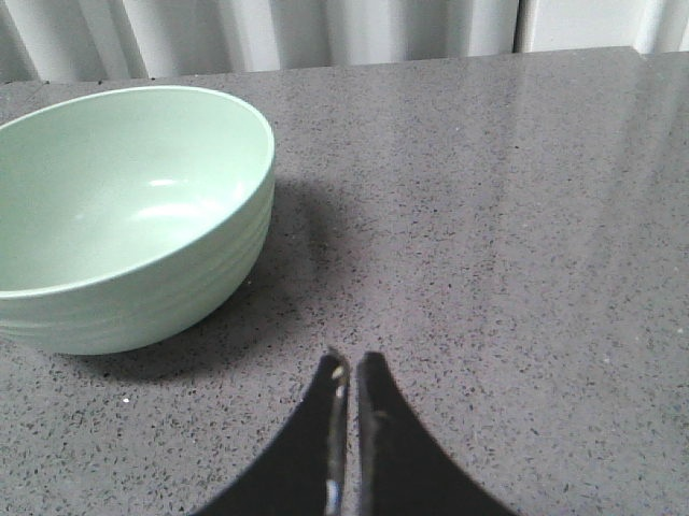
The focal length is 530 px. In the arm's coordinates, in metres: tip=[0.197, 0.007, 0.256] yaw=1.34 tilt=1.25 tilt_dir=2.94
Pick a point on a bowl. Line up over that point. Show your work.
Bowl: pixel (137, 188)
Spot straight below the gripper: below the image
Gap right in the image ≈ -0.161 m
Gap up in the image ≈ 0.257 m
Image right, in the arm's axes = (cos(yaw), sin(yaw)) = (cos(1.34), sin(1.34)) = (0.229, 0.973)
Image up, in the arm's axes = (-sin(yaw), cos(yaw)) = (-0.973, 0.229)
Move = gap right × image right + gap up × image up = -0.161 × (0.229, 0.973) + 0.257 × (-0.973, 0.229) = (-0.287, -0.098) m
Goal = tip + move = (0.197, 0.007) + (-0.287, -0.098) = (-0.090, -0.091) m
Distance to move = √((-0.287)² + (-0.098)²) = 0.303 m
Lined up before moving (within 0.02 m)? 0.303 ≥ 0.02, so no
